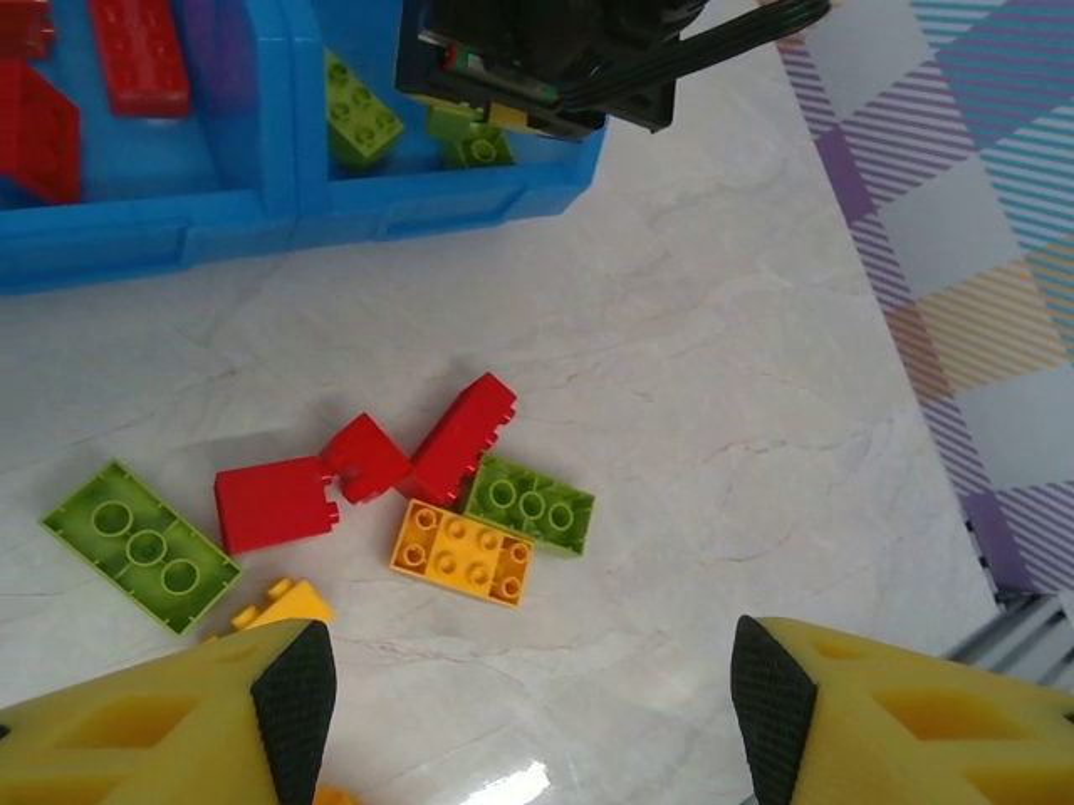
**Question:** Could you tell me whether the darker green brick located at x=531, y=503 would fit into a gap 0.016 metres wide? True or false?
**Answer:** false

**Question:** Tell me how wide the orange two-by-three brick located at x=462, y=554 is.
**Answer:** approx. 0.032 metres

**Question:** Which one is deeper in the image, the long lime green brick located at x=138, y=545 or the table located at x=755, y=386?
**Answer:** the table

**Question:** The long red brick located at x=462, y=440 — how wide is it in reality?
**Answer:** approx. 0.025 metres

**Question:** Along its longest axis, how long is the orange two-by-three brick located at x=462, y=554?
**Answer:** approx. 0.065 metres

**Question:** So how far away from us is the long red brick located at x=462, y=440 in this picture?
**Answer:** approx. 0.297 metres

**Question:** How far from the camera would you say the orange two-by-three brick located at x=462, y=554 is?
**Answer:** approx. 0.296 metres

